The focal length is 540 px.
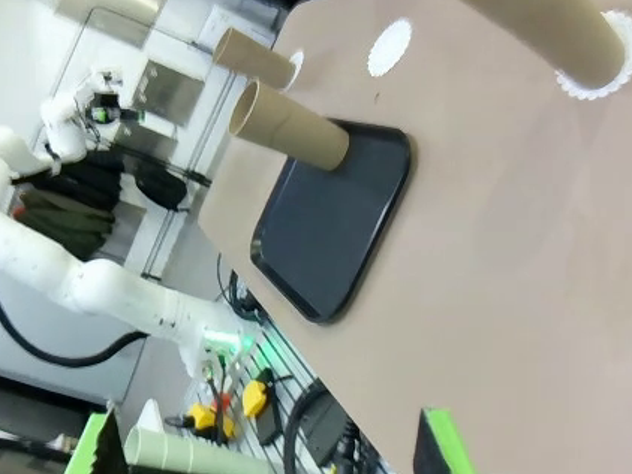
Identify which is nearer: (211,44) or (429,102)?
(429,102)

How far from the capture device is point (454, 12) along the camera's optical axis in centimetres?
65.8

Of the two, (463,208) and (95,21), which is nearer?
(463,208)

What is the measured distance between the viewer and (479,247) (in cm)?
49.4

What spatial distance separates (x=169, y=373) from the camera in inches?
144.67

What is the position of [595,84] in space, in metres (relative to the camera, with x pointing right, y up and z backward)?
(0.246, 0.135, -0.420)

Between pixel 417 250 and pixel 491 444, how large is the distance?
231mm

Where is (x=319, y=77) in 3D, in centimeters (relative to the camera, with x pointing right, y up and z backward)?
(1.1, 29.1, -95.9)

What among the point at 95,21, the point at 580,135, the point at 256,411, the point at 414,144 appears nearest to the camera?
the point at 580,135

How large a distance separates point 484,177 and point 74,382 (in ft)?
15.242

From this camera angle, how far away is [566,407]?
0.356m

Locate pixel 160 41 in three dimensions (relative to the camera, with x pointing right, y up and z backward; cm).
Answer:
(-123.7, 163.4, -414.1)

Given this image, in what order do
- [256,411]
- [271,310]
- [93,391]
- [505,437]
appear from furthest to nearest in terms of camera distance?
[93,391] → [256,411] → [271,310] → [505,437]

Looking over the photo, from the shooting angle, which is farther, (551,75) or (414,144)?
(414,144)

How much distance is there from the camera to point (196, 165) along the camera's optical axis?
178.85 inches

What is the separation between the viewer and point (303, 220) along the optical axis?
808 mm

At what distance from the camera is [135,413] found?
403.3 cm

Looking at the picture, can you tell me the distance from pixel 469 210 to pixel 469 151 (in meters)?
0.070

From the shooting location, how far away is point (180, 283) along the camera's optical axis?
4.182m

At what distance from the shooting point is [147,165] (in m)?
4.184

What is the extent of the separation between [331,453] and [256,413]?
25.2 centimetres

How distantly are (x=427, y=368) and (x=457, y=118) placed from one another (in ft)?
0.908

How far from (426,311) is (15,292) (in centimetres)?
428.8
